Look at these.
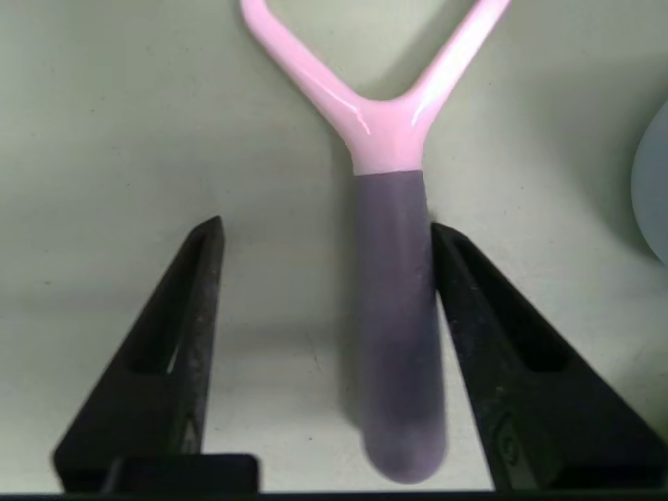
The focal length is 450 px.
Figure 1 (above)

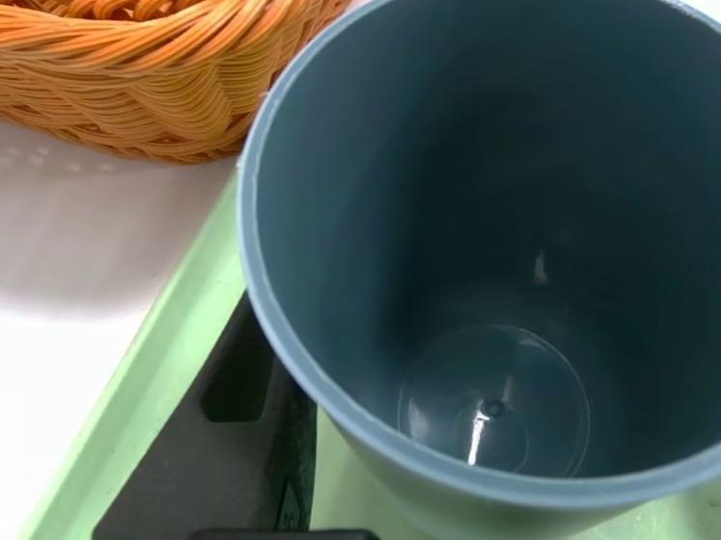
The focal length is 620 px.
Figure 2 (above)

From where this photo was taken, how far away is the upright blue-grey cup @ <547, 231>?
Around 0.136 metres.
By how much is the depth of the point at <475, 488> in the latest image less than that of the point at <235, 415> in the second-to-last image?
0.078 metres.
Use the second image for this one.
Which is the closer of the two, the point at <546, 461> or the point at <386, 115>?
The point at <386, 115>.
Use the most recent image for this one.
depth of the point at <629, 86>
Around 0.096 metres.
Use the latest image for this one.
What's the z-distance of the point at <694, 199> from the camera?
Around 0.097 metres.
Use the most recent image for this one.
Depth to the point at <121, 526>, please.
Around 0.074 metres.
